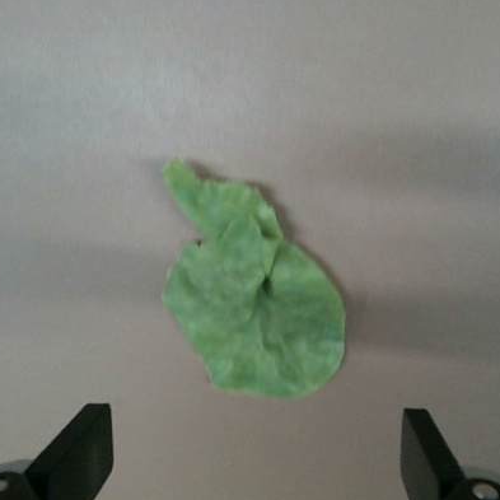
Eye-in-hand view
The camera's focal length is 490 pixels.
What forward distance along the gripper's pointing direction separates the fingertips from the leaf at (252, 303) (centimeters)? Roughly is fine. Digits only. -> 12
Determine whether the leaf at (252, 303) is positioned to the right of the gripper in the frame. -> No.
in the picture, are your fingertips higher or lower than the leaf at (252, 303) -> Lower.
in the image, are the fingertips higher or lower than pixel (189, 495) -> Higher.
